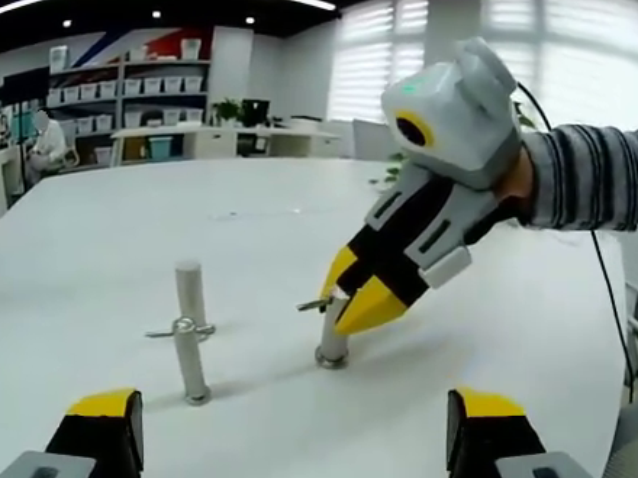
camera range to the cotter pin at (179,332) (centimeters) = 14
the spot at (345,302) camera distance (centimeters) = 20
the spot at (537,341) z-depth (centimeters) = 27
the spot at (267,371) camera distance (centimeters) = 20
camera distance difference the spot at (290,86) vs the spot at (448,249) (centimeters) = 459
